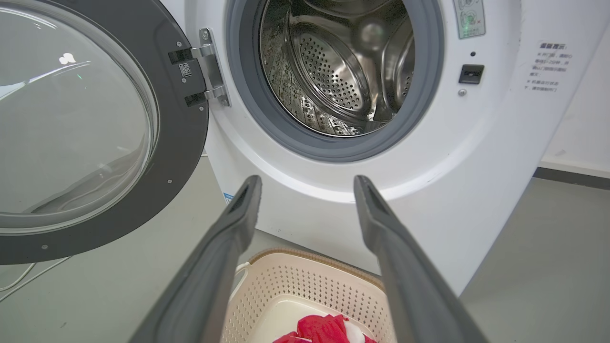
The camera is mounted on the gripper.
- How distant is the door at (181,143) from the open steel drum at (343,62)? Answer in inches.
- Approximately 20.3 in.
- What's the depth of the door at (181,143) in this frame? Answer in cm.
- Approximately 43.5 cm.
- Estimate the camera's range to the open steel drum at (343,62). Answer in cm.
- Approximately 70.3 cm.
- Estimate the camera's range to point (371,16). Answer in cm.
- Approximately 61.0 cm.
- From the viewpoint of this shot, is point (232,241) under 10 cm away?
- Yes.
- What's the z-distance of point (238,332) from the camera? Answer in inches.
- Approximately 18.0 in.
